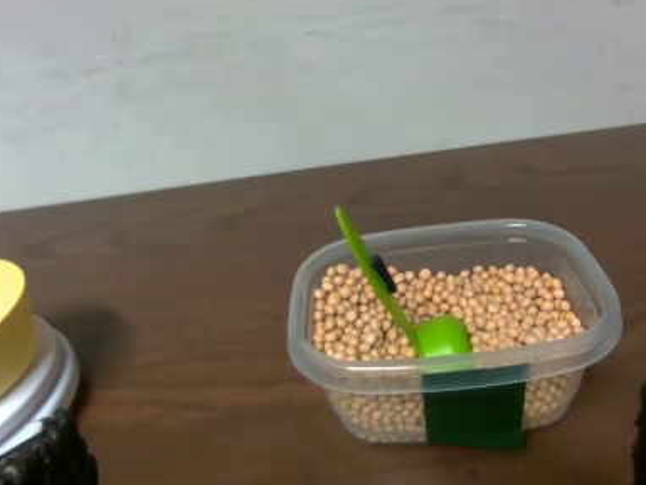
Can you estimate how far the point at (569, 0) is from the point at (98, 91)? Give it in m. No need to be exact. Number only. 0.48
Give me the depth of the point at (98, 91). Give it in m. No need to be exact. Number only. 0.58
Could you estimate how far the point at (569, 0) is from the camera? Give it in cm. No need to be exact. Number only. 52
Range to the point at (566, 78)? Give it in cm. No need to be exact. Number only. 56
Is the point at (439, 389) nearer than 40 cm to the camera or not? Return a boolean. True
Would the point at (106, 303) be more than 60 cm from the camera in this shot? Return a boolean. False
